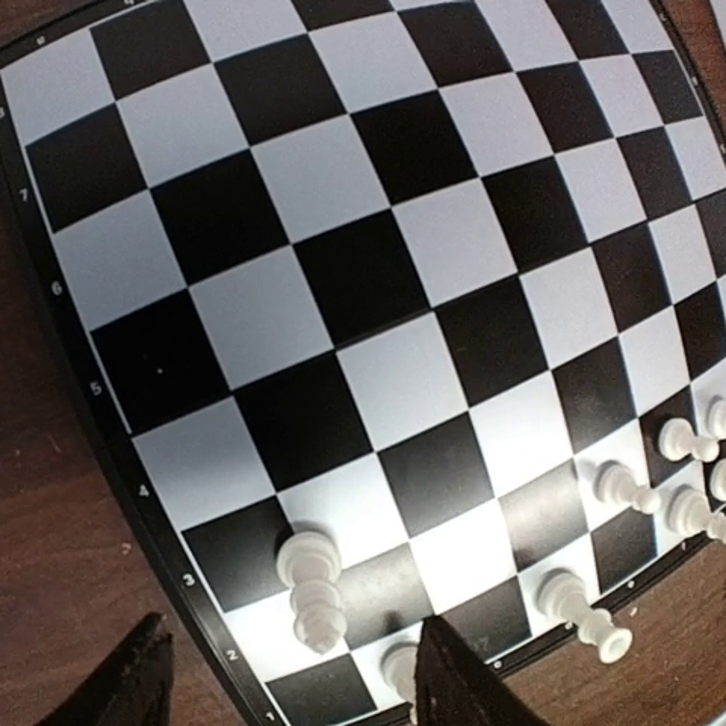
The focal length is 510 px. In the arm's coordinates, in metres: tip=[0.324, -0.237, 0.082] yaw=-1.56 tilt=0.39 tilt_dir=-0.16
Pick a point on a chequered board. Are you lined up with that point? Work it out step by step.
Chequered board: at (392, 265)
Going straight down, the gripper lands at: (283, 551)
Offset right in the image ≈ 0.031 m
Offset up in the image ≈ 0.083 m
Image right, in the arm's axes = (cos(yaw), sin(yaw)) = (cos(-1.56), sin(-1.56)) = (0.011, -1.000)
Image up, in the arm's axes = (-sin(yaw), cos(yaw)) = (1.000, 0.011)
Move = offset right × image right + offset up × image up = 0.031 × (0.011, -1.000) + 0.083 × (1.000, 0.011) = (0.083, -0.030) m
Goal = tip + move = (0.324, -0.237) + (0.083, -0.030) = (0.407, -0.267) m
Length of the move = √(0.083² + (-0.030)²) = 0.088 m
Lined up (within 0.02 m)? 0.088 ≥ 0.02, so no
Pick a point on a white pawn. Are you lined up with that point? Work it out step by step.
White pawn: at (560, 598)
Going straight down, the gripper lands at: (283, 551)
Offset right in the image ≈ 0.096 m
Offset up in the image ≈ -0.026 m
Image right, in the arm's axes = (cos(yaw), sin(yaw)) = (cos(-1.56), sin(-1.56)) = (0.011, -1.000)
Image up, in the arm's axes = (-sin(yaw), cos(yaw)) = (1.000, 0.011)
Move = offset right × image right + offset up × image up = 0.096 × (0.011, -1.000) + (-0.026) × (1.000, 0.011) = (-0.025, -0.096) m
Goal = tip + move = (0.324, -0.237) + (-0.025, -0.096) = (0.299, -0.333) m
Length of the move = √((-0.025)² + (-0.096)²) = 0.099 m
Lined up (within 0.02 m)? 0.099 ≥ 0.02, so no
